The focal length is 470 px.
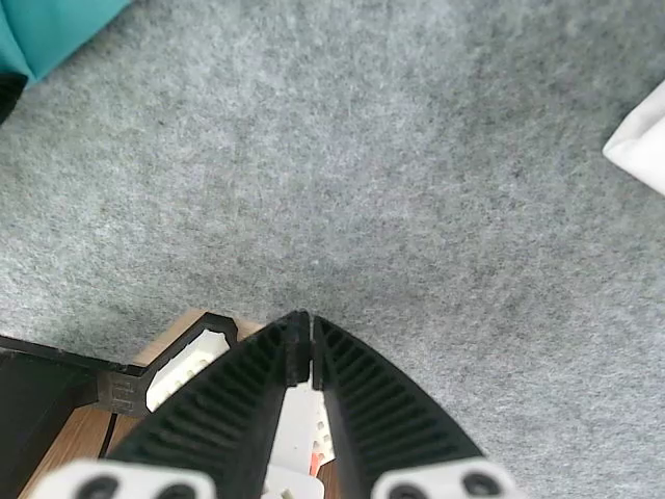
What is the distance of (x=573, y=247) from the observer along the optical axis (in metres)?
0.189

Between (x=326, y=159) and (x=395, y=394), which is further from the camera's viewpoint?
(x=326, y=159)

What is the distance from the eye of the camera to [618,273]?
19.4 centimetres

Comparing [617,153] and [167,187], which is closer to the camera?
[617,153]

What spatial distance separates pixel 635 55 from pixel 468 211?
0.073 meters

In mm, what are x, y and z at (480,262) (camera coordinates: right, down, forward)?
(58, 5, 196)

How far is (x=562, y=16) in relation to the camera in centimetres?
14.4

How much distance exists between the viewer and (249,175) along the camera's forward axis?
0.182 metres

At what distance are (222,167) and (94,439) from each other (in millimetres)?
201

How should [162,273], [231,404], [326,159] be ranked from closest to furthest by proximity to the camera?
[231,404]
[326,159]
[162,273]

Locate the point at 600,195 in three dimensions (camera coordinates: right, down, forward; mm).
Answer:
(96, -20, 176)

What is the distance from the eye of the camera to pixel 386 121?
6.53 inches

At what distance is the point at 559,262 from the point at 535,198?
33 millimetres

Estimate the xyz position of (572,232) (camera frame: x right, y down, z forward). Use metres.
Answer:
(0.090, -0.007, 0.185)

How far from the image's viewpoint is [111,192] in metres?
0.192

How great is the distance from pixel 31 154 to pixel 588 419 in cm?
28.8

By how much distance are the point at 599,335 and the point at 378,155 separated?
13.3 cm

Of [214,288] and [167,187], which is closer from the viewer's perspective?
[167,187]

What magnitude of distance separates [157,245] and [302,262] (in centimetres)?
6.4

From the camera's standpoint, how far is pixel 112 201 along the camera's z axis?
0.194 m

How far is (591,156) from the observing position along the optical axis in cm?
16.7

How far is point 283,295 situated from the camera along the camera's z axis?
214mm

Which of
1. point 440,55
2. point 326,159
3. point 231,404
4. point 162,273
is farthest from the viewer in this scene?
point 162,273
